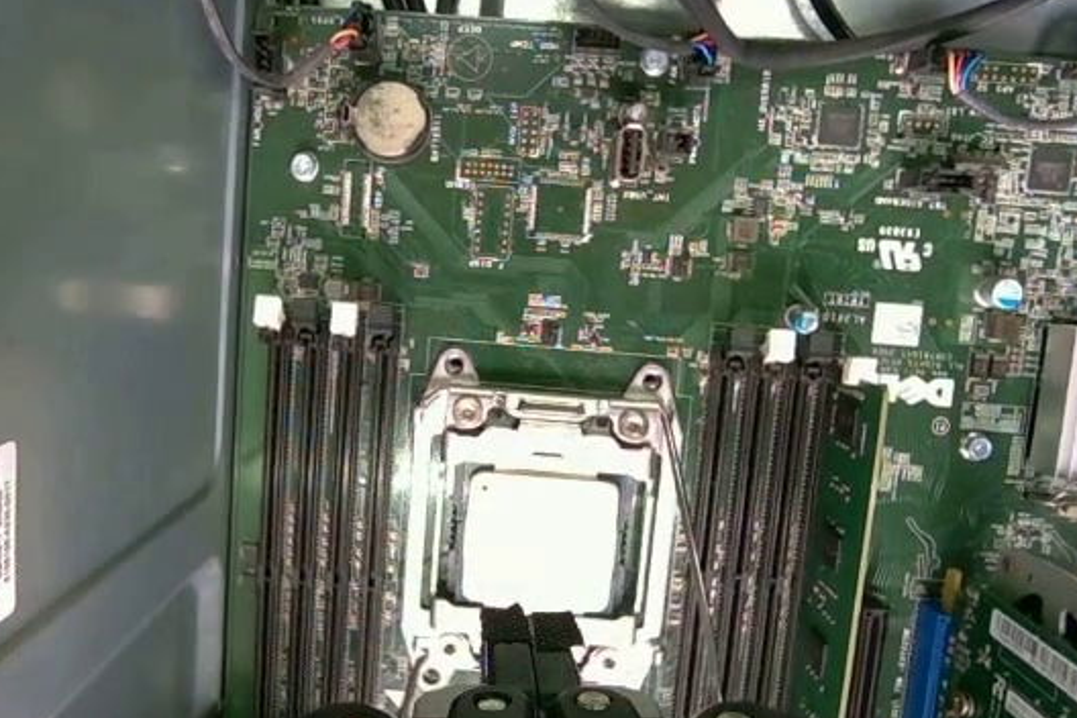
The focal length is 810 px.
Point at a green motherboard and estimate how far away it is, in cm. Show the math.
Position in the image: (517, 196)
Opposite edges: (239, 375), (1036, 392)
Size in the image = √((1036 - 239)² + (392 - 375)²) = 797 px
True size ≈ 22.6 cm
Depth = focal length · true size / size in the image = 810 · 22.6 / 797 = 23.0 cm
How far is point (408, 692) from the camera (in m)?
0.238
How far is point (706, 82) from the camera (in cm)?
21.9
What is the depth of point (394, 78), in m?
0.222
